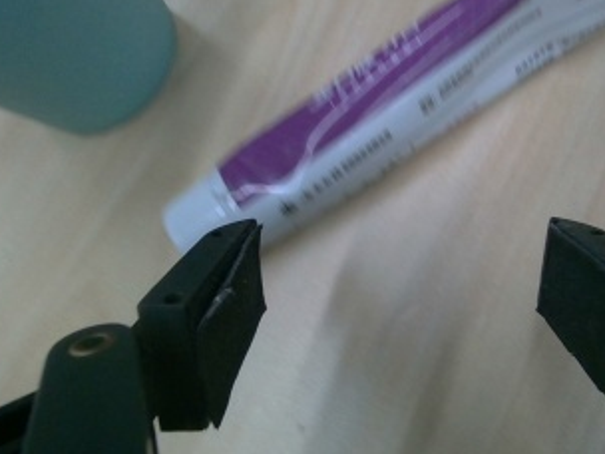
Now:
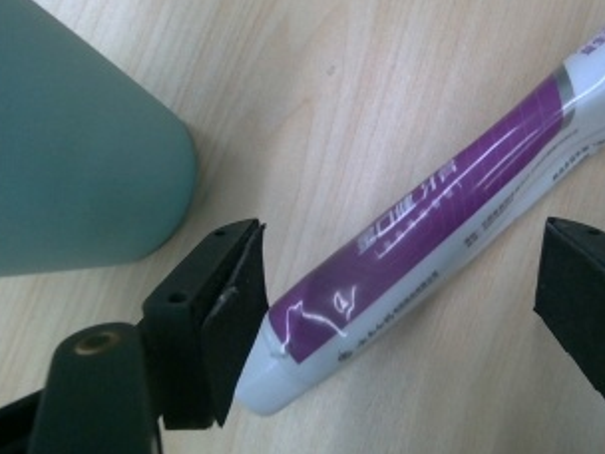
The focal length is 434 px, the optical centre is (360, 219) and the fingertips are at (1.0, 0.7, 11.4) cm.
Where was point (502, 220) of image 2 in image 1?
[463, 96]
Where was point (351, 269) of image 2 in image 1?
[304, 119]
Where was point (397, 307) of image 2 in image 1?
[345, 163]
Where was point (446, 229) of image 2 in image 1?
[402, 86]
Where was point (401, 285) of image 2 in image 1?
[351, 141]
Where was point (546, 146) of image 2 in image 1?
[506, 18]
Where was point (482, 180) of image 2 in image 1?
[441, 40]
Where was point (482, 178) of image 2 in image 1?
[442, 38]
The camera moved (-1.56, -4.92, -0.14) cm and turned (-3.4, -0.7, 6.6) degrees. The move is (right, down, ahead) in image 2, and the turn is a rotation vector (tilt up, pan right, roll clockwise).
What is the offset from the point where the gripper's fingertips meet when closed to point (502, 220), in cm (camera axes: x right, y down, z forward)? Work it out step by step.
Match in image 1: (463, 96)
Lens distortion: small
With the camera's turn undone = (463, 96) rotated by (3.4, 0.7, -6.6) degrees = (454, 56)
Parallax in y = 56 − 220 = -164 px
Pixels from centre = 56 − 219 = -163 px
Depth = (focal length × move down − pixels from centre × move ahead) ÷ parallax = (434 × (-4.92) − (-163) × (-0.14)) ÷ (-164) = (-2135.28 − 22.82) ÷ (-164) = -2158.1 ÷ (-164) = 13.2 cm
Right of the camera = (x − centre x) × depth ÷ focal length = (502 − 360) × 13.2 ÷ 434 = 4.3 cm
Down from the camera = (y − centre y) × depth ÷ focal length = (220 − 219) × 13.2 ÷ 434 = 0.0 cm
Offset = (right, down, depth) − fingertips = (4.3, 0.0, 13.2) − (1.0, 0.7, 11.4) = (3.3, -0.7, 1.8) cm
Between the fingers? no
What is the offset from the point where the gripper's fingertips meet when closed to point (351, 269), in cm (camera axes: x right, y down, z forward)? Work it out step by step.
Match in image 1: (304, 119)
Lens distortion: small
With the camera's turn undone = (304, 119) rotated by (3.4, 0.7, -6.6) degrees = (296, 99)
Parallax in y = 99 − 269 = -170 px
Pixels from centre = 99 − 219 = -120 px
Depth = (focal length × move down − pixels from centre × move ahead) ÷ parallax = (434 × (-4.92) − (-120) × (-0.14)) ÷ (-170) = (-2135.28 − 16.8) ÷ (-170) = -2152.08 ÷ (-170) = 12.7 cm
Right of the camera = (x − centre x) × depth ÷ focal length = (351 − 360) × 12.7 ÷ 434 = -0.3 cm
Down from the camera = (y − centre y) × depth ÷ focal length = (269 − 219) × 12.7 ÷ 434 = 1.5 cm
Offset = (right, down, depth) − fingertips = (-0.3, 1.5, 12.7) − (1.0, 0.7, 11.4) = (-1.3, 0.8, 1.3) cm
Between the fingers? maybe
